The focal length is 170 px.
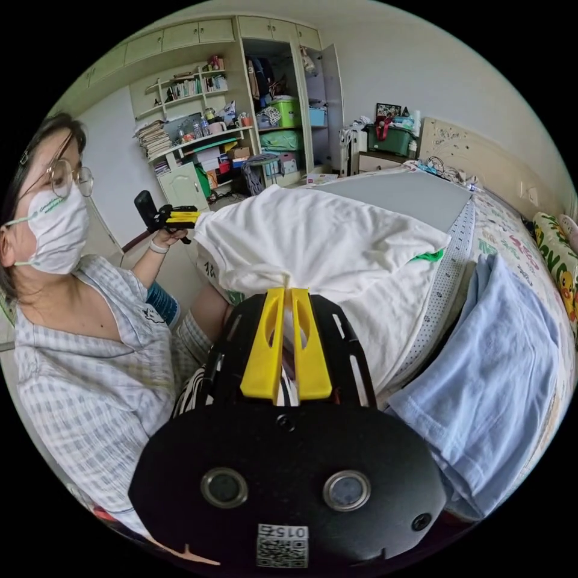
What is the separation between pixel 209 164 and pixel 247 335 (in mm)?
2841

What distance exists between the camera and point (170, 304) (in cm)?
100.7

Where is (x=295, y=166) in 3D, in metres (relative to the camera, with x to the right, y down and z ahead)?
(0.132, -2.139, 2.447)

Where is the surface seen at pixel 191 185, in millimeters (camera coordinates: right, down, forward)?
(-1249, -1382, 1742)

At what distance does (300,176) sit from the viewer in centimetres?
251.9

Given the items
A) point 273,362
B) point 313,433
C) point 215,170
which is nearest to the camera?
point 313,433

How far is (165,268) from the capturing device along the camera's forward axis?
1.490 m

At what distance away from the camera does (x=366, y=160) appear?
63.81 inches

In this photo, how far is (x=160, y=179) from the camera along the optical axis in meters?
1.448

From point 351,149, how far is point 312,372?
271.5 cm

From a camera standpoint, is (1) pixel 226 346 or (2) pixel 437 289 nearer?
(1) pixel 226 346

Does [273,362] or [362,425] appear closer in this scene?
[362,425]

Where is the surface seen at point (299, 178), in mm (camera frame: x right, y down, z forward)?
(204, -1928, 2524)

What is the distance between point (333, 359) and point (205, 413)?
56mm

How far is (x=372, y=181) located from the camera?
0.635 meters

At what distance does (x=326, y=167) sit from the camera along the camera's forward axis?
2691 mm

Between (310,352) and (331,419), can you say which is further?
(310,352)

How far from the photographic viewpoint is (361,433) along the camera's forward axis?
0.129ft

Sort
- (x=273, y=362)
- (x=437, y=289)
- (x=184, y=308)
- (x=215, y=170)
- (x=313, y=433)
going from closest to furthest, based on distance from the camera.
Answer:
(x=313, y=433)
(x=273, y=362)
(x=437, y=289)
(x=184, y=308)
(x=215, y=170)

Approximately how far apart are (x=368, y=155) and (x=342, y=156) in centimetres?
46.5

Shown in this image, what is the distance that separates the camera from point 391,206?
40.4 cm

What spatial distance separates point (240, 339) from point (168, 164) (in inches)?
101.52

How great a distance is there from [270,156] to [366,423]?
2252 mm
